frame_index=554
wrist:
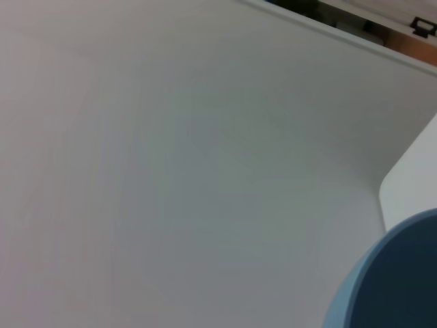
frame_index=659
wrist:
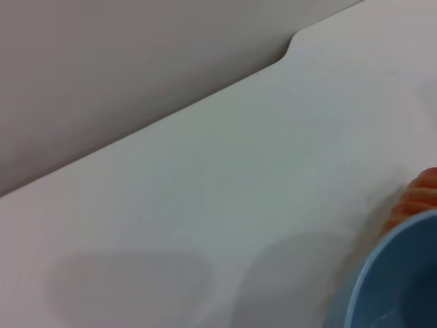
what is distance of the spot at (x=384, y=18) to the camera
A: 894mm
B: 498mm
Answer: B: 498mm
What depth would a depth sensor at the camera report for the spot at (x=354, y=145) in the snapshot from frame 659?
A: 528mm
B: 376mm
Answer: B: 376mm
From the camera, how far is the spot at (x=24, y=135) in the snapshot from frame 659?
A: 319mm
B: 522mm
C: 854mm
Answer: A: 319mm
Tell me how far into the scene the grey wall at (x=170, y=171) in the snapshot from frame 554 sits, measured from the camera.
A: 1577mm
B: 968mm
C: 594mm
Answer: C: 594mm
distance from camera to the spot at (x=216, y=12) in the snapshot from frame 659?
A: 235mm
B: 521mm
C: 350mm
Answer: C: 350mm
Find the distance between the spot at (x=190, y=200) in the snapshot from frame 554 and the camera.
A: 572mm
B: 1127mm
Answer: A: 572mm
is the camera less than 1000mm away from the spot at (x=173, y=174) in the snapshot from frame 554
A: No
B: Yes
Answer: B: Yes
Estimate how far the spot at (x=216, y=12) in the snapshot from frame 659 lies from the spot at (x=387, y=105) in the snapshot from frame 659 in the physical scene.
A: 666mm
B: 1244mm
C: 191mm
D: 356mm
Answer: C: 191mm
